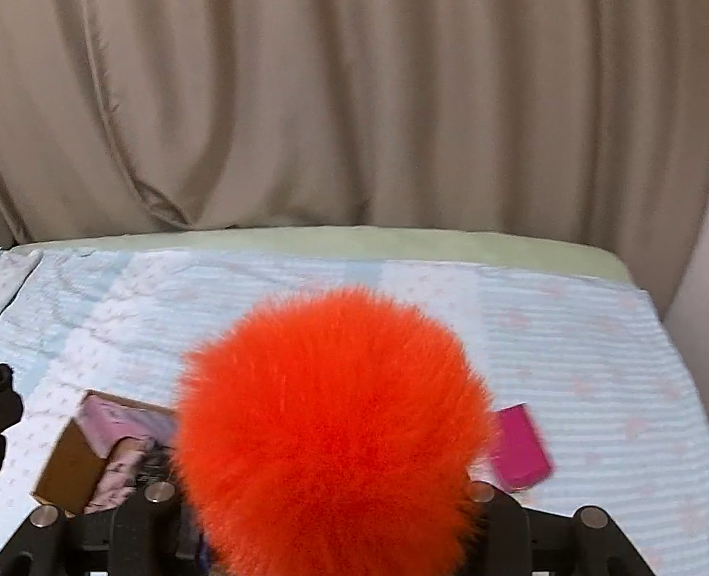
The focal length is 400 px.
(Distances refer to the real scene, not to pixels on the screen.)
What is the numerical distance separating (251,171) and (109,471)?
0.668 metres

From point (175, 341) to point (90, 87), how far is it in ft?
2.350

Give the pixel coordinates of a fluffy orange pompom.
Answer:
[335,450]

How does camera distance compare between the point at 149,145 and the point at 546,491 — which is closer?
the point at 546,491

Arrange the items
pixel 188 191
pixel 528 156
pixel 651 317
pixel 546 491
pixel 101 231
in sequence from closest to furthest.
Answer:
pixel 546 491, pixel 651 317, pixel 528 156, pixel 188 191, pixel 101 231

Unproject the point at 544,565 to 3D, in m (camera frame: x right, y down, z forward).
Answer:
(0.043, 0.058, 0.063)

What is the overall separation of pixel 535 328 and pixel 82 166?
1178 mm

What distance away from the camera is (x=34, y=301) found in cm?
77.8

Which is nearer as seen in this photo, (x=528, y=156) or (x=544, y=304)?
(x=544, y=304)

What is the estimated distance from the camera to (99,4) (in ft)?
1.849

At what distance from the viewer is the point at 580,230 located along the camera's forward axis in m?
0.815

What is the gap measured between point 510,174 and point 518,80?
8.04 inches

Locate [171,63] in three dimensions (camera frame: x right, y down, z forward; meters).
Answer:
(-0.363, -0.476, 0.675)

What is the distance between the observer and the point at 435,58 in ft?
2.170

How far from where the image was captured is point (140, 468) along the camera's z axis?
0.412 metres

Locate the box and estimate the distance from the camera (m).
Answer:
(75, 456), 0.394 m

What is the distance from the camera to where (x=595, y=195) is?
0.763 meters

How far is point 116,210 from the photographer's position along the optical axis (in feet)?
3.190

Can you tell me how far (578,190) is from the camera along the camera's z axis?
29.87 inches
